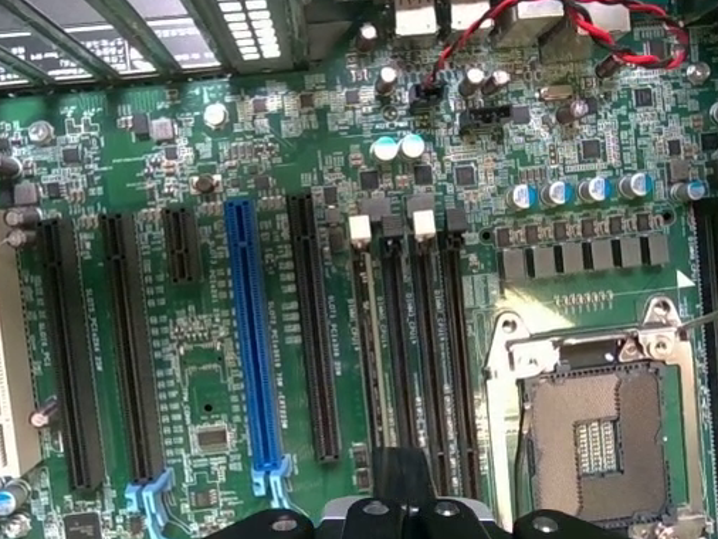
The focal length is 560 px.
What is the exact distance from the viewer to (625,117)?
197 mm

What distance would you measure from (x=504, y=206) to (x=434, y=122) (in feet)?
0.12

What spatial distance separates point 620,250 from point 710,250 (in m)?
0.04

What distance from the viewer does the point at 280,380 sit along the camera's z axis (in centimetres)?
19.5

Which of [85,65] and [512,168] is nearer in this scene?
[85,65]

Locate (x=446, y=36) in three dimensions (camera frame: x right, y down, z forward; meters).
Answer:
(0.030, -0.079, 0.186)

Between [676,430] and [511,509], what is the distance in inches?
2.64

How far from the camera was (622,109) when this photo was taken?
19.7 centimetres

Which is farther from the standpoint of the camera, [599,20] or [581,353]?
[581,353]

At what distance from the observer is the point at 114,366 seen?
0.19 meters

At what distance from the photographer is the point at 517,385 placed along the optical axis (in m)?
0.20

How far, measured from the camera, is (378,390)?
196 mm

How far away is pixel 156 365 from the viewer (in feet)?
0.63

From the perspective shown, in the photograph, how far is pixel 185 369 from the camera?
193 millimetres

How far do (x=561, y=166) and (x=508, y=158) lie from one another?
1.9 centimetres

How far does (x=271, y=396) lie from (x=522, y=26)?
0.15 meters

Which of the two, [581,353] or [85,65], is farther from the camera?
[581,353]

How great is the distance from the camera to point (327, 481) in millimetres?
198

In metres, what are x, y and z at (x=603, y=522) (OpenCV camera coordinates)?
(0.089, 0.092, 0.203)

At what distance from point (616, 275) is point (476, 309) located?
0.05 metres

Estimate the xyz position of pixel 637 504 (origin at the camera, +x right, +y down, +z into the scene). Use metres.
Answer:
(0.101, 0.085, 0.203)
